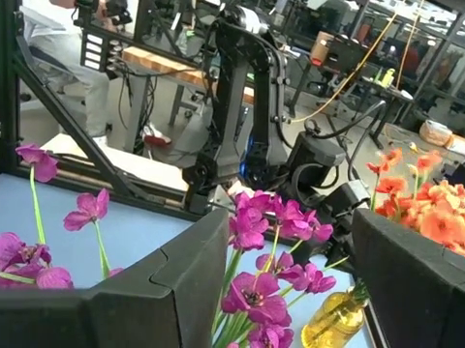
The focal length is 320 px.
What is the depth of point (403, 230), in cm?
8.6
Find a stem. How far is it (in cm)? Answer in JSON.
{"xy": [6, 275], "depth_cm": 13.4}
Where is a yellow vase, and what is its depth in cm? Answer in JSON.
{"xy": [338, 320], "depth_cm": 45.2}
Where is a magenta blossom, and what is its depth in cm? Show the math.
Location: (34, 155)
Edge pixels: (28, 145), (51, 177)
Size in pixels = √((51 − 28)² + (177 − 145)²) = 39 px
Physical size ≈ 2.8 cm
Depth = focal length × physical size / size in pixels = 320 × 2.8 / 39 = 23.0 cm
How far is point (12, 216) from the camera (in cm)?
51.4
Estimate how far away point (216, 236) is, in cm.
8.5
